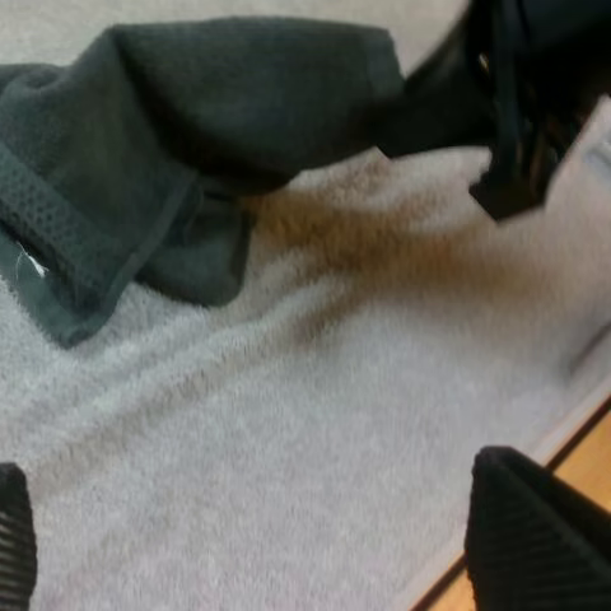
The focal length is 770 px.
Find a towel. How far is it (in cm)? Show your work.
Location: (115, 159)
Edge pixels: (137, 26), (191, 301)
Size in the image = √((191 - 137)² + (301 - 26)²) = 280 px
True size ≈ 13.8 cm
Depth = focal length × true size / size in the image = 770 × 13.8 / 280 = 38.0 cm
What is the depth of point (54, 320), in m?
0.385
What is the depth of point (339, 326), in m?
0.431
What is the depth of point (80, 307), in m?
0.388
